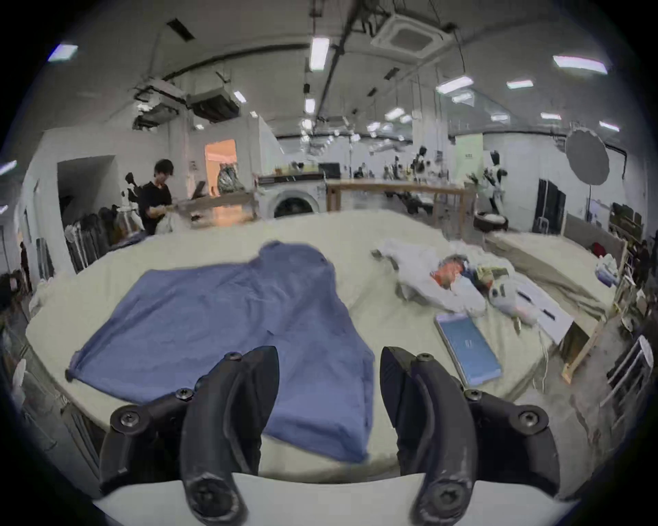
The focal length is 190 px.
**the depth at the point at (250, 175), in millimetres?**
approx. 5651 mm

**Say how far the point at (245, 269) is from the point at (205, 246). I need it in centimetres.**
approx. 38.1 cm

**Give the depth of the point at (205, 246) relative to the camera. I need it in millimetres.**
approx. 734 mm

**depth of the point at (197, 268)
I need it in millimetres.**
approx. 534 mm

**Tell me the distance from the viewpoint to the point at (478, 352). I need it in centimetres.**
approx. 22.8 cm

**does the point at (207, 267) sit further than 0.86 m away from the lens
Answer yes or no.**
no

